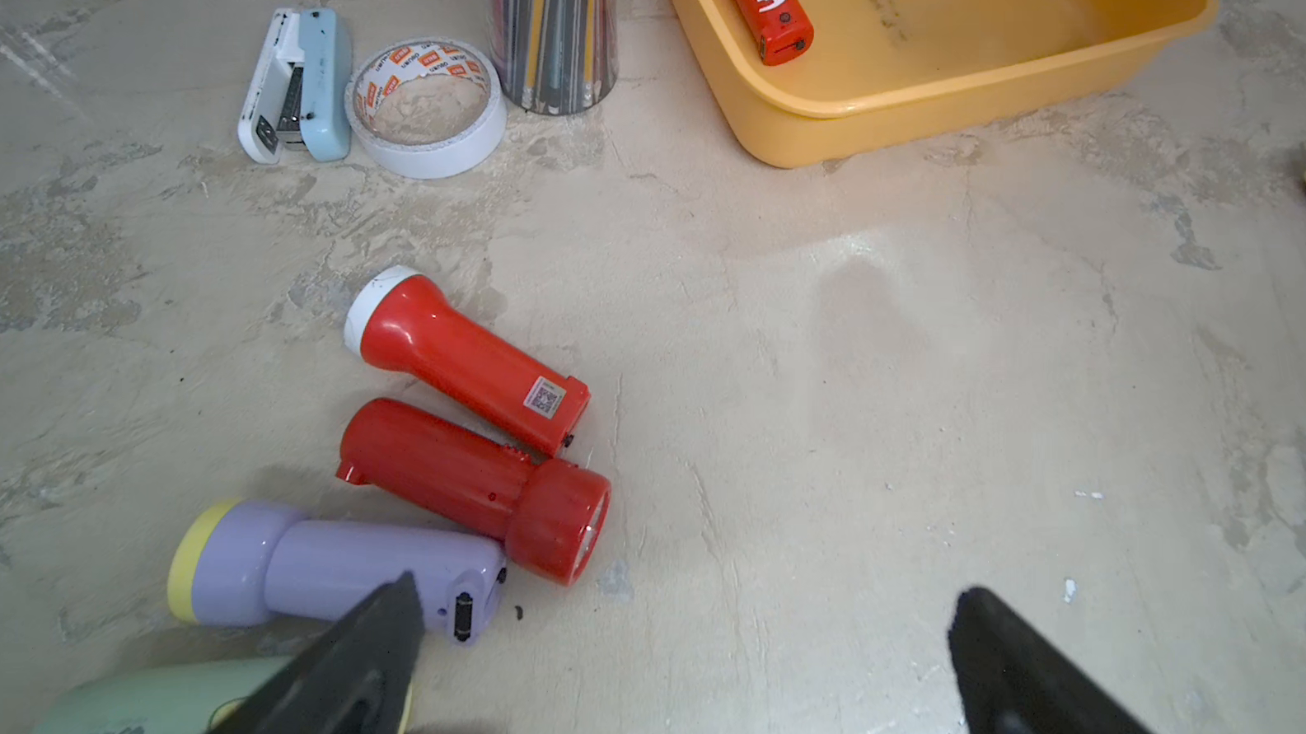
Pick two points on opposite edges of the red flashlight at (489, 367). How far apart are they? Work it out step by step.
Physical span: about 11.6 cm
Edges: (356, 298), (580, 414)
Span in the image = sqrt((580 - 356)^2 + (414 - 298)^2) = 252 px
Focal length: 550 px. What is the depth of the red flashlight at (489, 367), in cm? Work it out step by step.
Depth = focal length * physical span / span in the image = 550 * 11.6 / 252 = 25.3 cm
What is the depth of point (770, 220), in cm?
35.2
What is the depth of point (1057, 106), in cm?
41.6
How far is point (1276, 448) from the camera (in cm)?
31.8
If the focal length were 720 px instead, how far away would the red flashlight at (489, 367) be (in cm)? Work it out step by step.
Depth = focal length * physical span / span in the image = 720 * 11.6 / 252 = 33.1 cm
